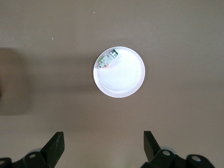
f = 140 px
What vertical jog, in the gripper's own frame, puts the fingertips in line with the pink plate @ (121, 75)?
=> 54 millimeters up relative to the gripper axis.
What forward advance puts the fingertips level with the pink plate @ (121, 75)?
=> Still 342 millimeters.
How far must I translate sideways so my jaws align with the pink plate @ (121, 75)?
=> Probably 45 millimeters right.
